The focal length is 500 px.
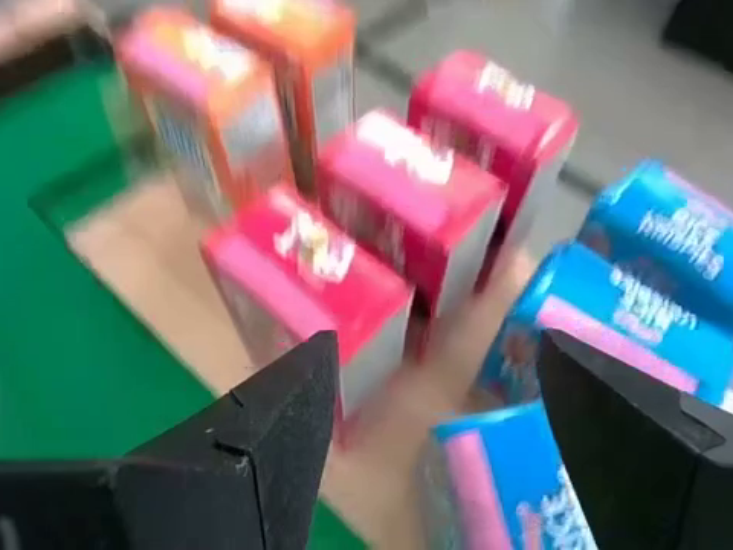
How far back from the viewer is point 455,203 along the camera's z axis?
201mm

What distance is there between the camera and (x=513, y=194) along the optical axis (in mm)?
231

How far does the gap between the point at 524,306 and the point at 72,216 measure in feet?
1.732

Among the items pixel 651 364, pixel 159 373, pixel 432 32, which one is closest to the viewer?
pixel 651 364

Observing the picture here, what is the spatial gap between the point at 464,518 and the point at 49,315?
1.560ft

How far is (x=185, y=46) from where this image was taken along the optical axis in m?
0.259

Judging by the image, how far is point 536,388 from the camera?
0.205 meters

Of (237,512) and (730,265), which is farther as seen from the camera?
(730,265)

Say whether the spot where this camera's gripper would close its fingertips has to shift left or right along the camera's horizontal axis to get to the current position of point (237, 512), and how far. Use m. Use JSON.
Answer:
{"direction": "left", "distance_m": 0.033}

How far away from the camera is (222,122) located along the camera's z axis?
23.6 cm

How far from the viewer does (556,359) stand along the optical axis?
0.095 meters

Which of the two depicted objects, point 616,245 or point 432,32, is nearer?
point 616,245

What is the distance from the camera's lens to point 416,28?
7.194 feet

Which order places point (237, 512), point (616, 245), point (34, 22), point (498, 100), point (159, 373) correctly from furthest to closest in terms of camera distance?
point (34, 22)
point (159, 373)
point (498, 100)
point (616, 245)
point (237, 512)

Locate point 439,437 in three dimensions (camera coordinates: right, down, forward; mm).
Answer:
(23, 50, 153)

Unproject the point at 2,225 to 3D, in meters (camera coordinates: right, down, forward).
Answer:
(-0.380, -0.052, 0.546)

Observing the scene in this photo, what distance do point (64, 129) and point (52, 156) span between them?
0.156ft

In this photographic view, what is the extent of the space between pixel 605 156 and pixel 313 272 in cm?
185.5

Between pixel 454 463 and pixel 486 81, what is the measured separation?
0.598 feet

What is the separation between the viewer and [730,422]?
64mm

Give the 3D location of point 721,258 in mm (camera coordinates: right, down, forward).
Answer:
(138, -6, 182)

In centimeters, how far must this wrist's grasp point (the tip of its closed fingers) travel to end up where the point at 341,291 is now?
7.9

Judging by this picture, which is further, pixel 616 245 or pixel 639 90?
pixel 639 90

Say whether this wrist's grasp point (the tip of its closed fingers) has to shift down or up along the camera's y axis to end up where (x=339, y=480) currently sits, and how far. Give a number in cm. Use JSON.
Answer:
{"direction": "down", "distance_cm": 8.9}

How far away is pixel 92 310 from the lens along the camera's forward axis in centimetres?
48.7

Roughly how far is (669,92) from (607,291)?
2.243 meters

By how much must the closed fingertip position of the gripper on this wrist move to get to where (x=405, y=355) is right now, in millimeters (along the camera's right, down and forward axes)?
(5, 29, 190)
